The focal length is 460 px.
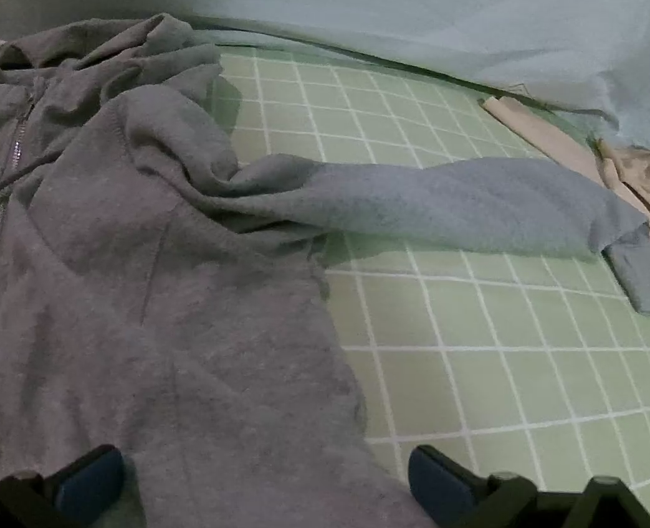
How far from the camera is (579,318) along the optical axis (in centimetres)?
27.8

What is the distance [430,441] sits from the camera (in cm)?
18.9

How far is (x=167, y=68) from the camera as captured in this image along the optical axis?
27.0 cm

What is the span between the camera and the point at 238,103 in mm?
354

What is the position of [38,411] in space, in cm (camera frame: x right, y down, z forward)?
(-10.8, 5.3, 14.4)

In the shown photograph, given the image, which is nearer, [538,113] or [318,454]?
[318,454]

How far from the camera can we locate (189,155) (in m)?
0.21

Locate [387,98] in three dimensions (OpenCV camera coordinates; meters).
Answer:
(0.062, -0.160, 0.423)

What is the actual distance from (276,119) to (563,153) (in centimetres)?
33.3

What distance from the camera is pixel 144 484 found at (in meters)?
0.14

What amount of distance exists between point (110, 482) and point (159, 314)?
0.09 m

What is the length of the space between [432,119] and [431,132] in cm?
2.9

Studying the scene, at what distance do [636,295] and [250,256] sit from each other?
1.016ft

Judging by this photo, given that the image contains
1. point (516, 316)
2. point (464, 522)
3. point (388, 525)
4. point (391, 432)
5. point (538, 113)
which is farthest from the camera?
point (538, 113)

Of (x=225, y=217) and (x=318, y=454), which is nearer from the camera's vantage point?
(x=318, y=454)

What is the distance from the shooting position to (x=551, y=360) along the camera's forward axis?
24.4 centimetres

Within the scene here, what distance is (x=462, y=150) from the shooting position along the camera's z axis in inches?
15.45

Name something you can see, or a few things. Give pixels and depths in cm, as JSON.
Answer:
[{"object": "grey zip-up hoodie", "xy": [111, 290], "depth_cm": 18.5}, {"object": "green checked sheet", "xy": [541, 402], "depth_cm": 22.1}]
